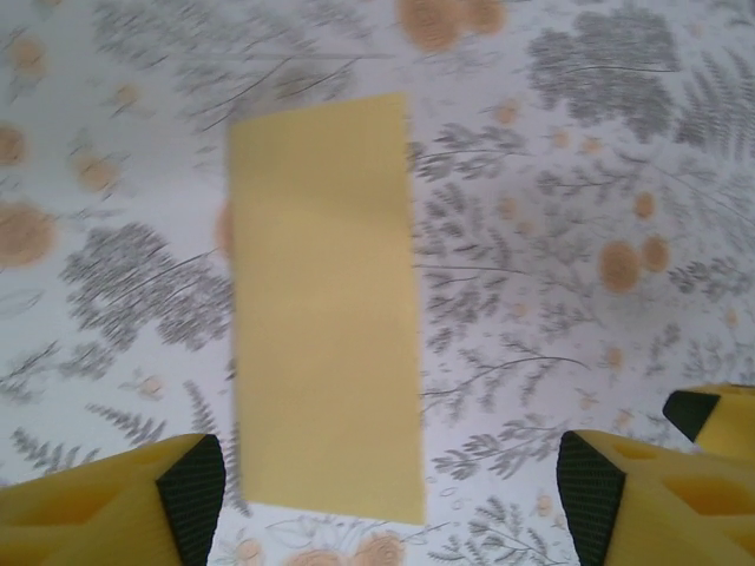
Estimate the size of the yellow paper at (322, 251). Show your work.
True size ≈ 18.8 cm
Edge pixels: (317, 108), (333, 512)
Apparent size = √((333 − 317)² + (512 − 108)²) = 404 px
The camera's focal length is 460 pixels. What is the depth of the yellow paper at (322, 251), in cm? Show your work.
Distance = focal length × true size / apparent size = 460 × 18.8 / 404 = 21.4 cm
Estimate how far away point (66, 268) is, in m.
0.210
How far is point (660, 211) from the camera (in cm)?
35.7
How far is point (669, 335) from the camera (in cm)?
35.9
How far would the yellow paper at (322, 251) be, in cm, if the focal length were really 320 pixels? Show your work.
Distance = focal length × true size / apparent size = 320 × 18.8 / 404 = 14.9 cm
